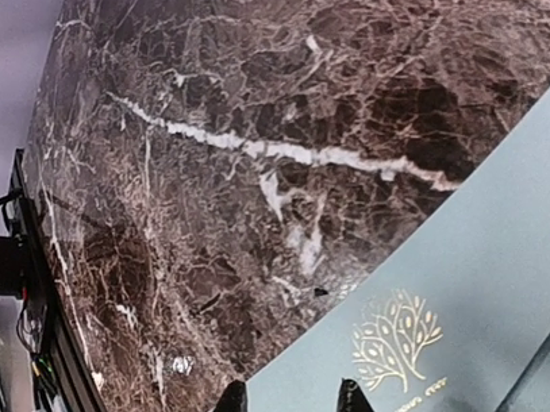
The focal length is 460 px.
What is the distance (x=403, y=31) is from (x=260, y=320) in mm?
112

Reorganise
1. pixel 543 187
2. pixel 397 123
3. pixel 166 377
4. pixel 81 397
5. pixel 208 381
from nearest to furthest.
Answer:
pixel 543 187 < pixel 397 123 < pixel 208 381 < pixel 166 377 < pixel 81 397

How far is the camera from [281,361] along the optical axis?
0.518 ft

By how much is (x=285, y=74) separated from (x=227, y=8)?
0.196 ft

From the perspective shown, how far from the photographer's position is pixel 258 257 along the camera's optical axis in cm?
17.2

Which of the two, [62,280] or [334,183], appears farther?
[62,280]

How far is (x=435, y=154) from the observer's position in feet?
0.393

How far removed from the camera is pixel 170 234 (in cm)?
22.3

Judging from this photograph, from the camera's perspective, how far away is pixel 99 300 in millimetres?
291

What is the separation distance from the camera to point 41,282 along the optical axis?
383mm

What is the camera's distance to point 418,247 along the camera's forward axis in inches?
4.79

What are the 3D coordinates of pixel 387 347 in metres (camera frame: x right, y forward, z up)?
(0.032, 0.126, -0.041)

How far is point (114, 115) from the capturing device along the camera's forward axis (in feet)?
0.960

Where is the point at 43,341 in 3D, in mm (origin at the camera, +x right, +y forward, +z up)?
(-210, 377, -126)

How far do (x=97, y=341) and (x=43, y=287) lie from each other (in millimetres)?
123

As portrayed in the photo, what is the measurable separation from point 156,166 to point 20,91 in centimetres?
42.4

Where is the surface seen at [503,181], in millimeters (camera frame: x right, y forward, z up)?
(56, 104, 5)

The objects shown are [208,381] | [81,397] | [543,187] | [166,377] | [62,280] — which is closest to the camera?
[543,187]

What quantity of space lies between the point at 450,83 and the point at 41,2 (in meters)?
0.546

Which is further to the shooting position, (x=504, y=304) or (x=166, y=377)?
(x=166, y=377)

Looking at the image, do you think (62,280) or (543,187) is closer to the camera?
(543,187)

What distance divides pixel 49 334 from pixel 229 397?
1.172ft

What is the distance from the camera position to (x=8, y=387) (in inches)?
22.05
